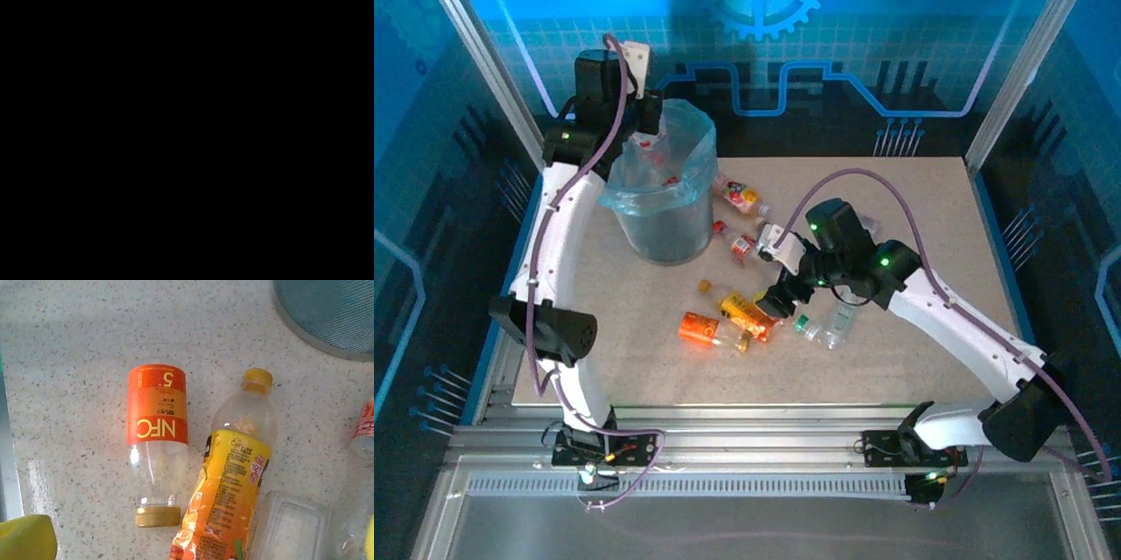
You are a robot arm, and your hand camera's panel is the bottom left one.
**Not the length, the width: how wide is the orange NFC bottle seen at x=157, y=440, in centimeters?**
5.3cm

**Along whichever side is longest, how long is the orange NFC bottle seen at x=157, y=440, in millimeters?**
148mm

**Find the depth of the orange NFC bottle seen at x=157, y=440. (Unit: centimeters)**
30.3cm

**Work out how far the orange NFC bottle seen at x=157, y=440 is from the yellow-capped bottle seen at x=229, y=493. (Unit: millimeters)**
77mm

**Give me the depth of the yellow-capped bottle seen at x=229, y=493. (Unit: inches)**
11.1in

